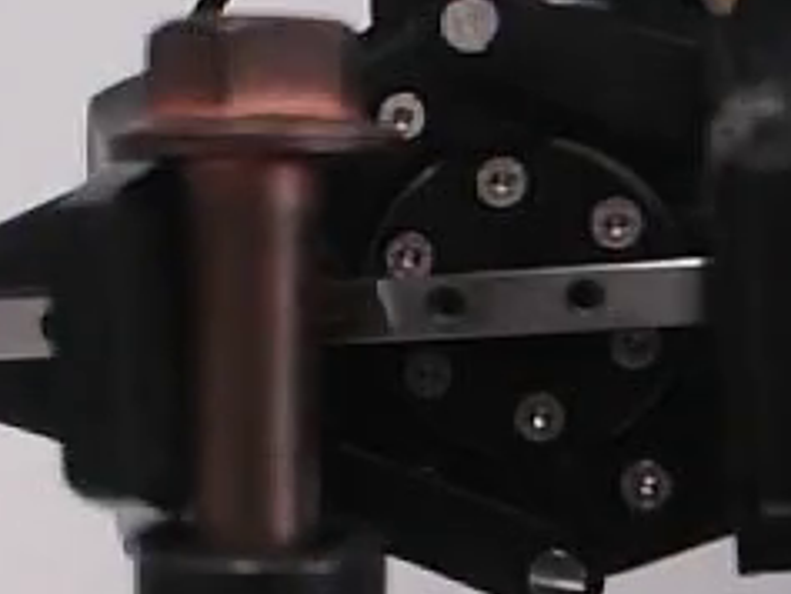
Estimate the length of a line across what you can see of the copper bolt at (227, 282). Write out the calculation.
Actual size: about 3.0 cm
Endpoints: (193, 456), (281, 17)
Size in the image = sqrt((281 - 193)^2 + (456 - 17)^2) = 448 px
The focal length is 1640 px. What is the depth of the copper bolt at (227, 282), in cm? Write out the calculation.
Distance = focal length * actual size / size in the image = 1640 * 3.0 / 448 = 11.0 cm
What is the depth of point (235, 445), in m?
0.109
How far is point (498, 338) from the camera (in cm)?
16.5
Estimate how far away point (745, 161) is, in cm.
13.8
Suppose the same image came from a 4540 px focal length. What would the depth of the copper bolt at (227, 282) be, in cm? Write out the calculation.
Distance = focal length * actual size / size in the image = 4540 * 3.0 / 448 = 30.4 cm
